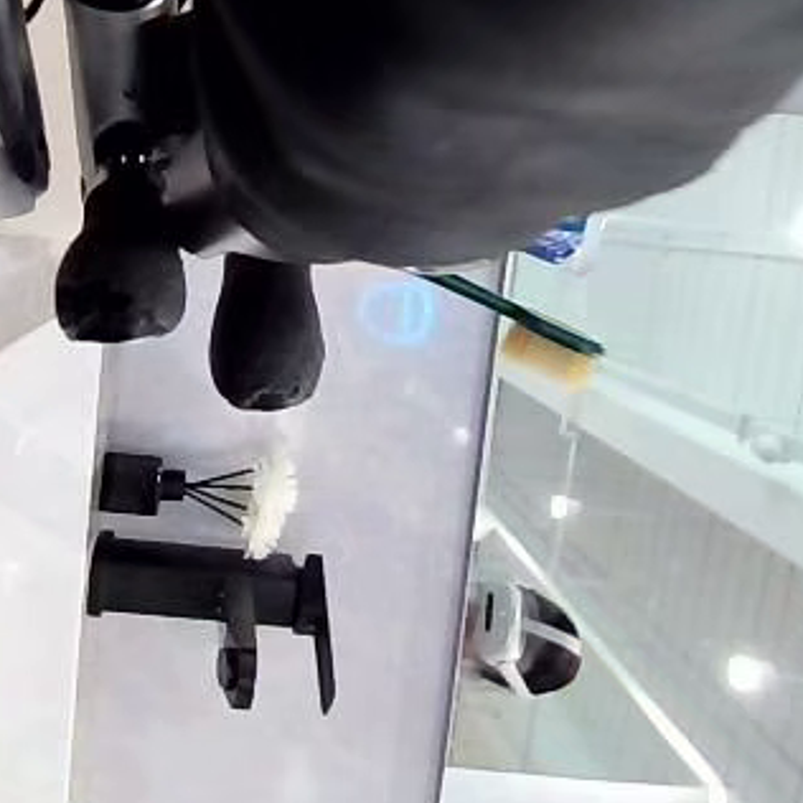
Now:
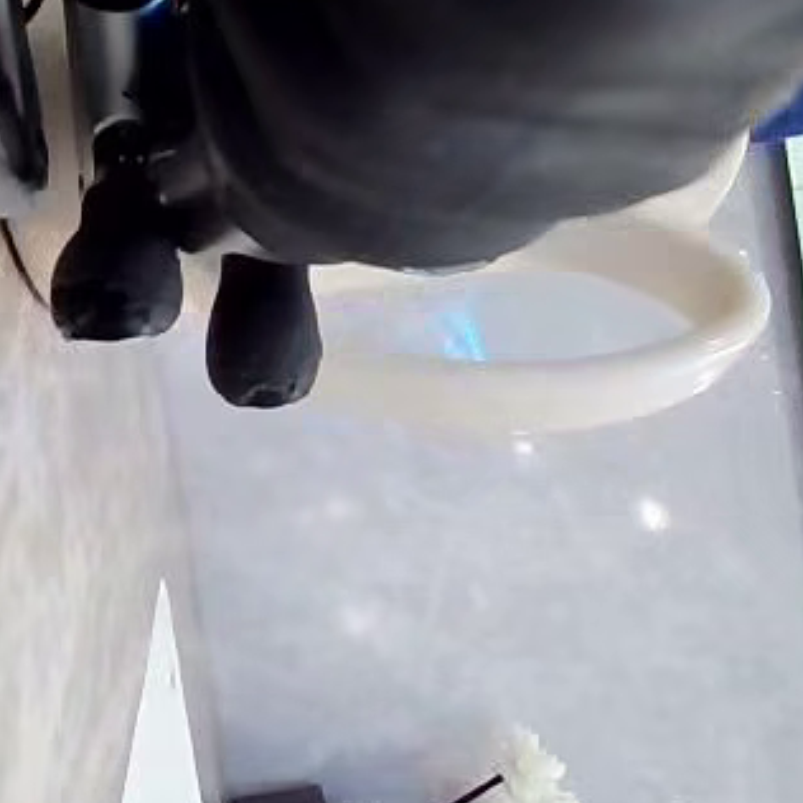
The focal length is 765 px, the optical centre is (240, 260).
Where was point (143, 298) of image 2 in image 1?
on the gripper
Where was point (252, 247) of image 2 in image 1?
on the gripper
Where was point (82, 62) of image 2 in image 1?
on the gripper
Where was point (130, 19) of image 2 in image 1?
on the gripper
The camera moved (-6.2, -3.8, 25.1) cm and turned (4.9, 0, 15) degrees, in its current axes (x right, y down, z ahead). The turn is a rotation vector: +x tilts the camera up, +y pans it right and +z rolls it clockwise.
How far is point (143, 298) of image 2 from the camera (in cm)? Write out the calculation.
Same point in image 1: it moves with the camera, so can't triangulate
Depth ≈ 10.0 cm
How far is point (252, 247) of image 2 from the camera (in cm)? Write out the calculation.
Same point in image 1: it moves with the camera, so can't triangulate
Depth ≈ 9.2 cm
